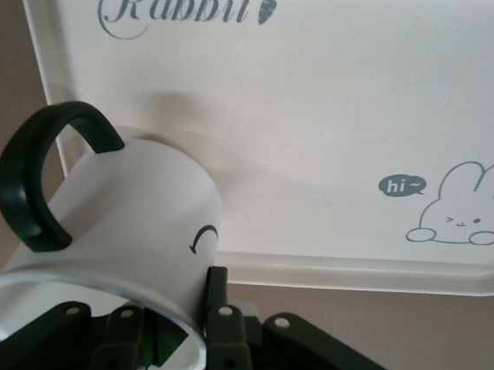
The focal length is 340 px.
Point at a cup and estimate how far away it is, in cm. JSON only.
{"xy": [125, 232], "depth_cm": 13.1}
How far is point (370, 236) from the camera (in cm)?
22.4
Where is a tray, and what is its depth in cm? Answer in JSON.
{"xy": [330, 85], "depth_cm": 17.5}
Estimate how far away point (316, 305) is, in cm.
26.2
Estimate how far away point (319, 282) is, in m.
0.237
